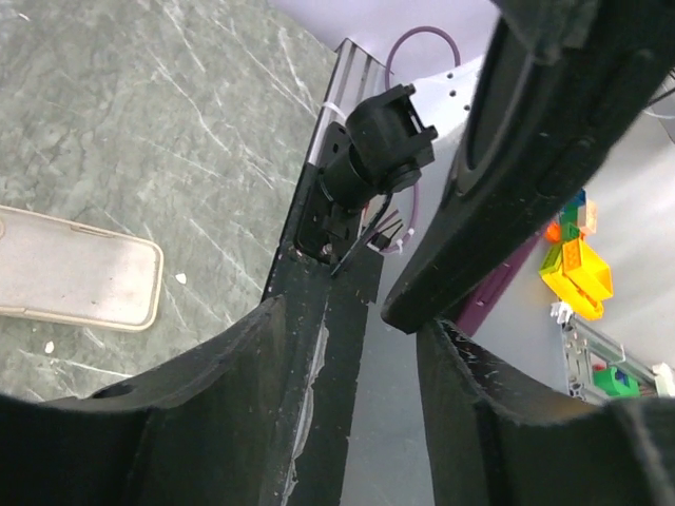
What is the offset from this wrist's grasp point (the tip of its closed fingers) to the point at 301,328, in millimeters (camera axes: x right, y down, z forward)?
(-39, 54, 292)

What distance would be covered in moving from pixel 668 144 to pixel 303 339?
920mm

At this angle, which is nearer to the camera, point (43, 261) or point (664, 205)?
point (43, 261)

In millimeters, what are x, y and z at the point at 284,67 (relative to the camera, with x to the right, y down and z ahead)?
(-67, -235, 583)

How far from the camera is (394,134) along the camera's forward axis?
420 mm

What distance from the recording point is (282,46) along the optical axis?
0.598 metres

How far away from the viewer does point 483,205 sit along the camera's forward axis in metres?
0.076

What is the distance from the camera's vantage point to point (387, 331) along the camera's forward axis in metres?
0.501

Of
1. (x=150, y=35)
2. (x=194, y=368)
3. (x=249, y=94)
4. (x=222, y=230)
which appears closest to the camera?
(x=194, y=368)

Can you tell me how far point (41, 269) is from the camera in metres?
0.338

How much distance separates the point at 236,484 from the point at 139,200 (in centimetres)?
35.4

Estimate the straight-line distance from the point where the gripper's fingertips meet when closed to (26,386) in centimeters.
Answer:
26.7

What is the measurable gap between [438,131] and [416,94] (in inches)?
1.68

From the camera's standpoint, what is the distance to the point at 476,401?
0.227 feet

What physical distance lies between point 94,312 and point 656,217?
1264mm

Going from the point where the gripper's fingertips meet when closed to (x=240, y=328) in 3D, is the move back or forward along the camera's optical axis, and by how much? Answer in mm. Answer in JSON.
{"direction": "back", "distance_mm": 34}

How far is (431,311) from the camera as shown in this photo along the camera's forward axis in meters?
0.110

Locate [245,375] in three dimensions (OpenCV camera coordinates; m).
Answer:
(-0.020, 0.026, 0.099)

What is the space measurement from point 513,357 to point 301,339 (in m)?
0.340

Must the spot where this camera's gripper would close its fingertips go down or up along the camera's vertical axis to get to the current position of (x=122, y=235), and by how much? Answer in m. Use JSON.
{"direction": "up", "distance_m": 0.032}

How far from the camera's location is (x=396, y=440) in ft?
1.472

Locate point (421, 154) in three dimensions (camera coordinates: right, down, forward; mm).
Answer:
(80, -93, 427)

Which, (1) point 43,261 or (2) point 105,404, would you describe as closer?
(2) point 105,404

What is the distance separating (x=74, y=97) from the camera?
0.406m

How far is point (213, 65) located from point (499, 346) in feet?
1.648

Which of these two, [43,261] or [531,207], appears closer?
[531,207]

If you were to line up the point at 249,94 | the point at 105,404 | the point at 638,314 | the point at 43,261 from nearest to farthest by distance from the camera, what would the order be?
the point at 105,404
the point at 43,261
the point at 249,94
the point at 638,314
